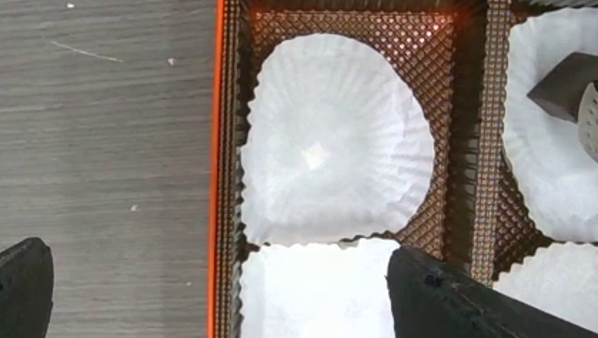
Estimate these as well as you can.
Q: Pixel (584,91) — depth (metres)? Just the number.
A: 0.246
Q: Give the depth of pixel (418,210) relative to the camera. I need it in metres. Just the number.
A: 0.283
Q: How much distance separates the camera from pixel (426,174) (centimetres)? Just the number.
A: 28.0
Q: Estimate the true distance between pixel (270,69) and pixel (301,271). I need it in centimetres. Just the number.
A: 9.2
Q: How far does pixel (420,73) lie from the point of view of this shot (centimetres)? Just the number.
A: 28.2
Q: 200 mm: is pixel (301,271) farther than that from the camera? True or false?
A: true
